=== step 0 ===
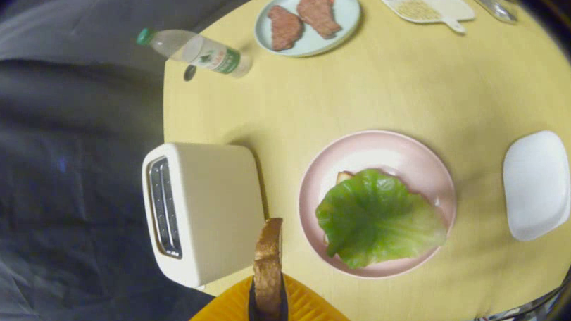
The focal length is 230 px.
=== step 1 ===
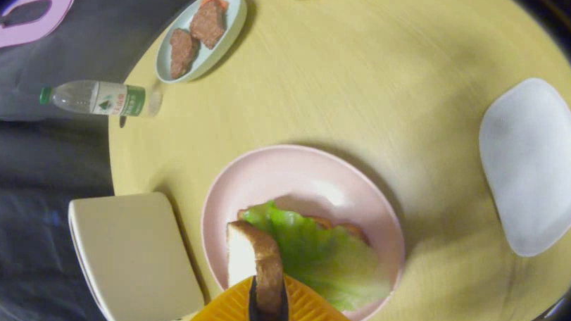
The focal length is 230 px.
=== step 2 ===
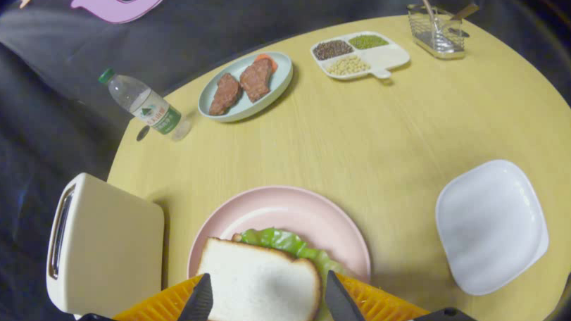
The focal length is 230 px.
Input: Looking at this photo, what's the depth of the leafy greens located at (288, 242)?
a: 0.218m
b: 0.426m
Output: a: 0.218m
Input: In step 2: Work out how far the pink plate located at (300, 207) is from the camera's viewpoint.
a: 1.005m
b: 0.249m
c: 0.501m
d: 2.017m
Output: b: 0.249m
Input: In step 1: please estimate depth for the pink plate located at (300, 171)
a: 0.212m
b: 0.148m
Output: a: 0.212m
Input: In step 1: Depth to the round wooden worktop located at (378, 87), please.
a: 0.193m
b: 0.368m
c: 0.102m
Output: a: 0.193m
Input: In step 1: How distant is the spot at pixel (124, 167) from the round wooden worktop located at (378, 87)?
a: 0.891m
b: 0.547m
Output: b: 0.547m
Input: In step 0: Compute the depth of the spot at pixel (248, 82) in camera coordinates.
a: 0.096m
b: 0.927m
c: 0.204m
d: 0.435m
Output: d: 0.435m
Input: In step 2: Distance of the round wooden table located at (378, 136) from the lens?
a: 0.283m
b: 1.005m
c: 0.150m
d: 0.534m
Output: a: 0.283m
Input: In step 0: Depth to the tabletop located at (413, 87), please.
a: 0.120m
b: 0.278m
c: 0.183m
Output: b: 0.278m
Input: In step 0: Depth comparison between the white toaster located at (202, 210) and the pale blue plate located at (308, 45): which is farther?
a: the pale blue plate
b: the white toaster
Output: a: the pale blue plate
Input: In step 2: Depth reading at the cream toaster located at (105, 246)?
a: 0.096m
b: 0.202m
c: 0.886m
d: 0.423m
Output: b: 0.202m
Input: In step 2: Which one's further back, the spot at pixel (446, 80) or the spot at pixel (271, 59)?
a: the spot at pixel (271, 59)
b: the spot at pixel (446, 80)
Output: a: the spot at pixel (271, 59)
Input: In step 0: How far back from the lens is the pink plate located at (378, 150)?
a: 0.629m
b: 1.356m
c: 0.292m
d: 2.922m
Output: c: 0.292m
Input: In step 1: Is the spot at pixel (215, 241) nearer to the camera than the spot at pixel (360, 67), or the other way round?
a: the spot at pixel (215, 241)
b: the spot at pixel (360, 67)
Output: b: the spot at pixel (360, 67)
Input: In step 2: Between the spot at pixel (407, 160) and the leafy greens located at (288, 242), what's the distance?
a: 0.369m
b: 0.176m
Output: b: 0.176m
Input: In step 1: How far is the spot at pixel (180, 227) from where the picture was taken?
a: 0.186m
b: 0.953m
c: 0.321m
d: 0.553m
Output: c: 0.321m
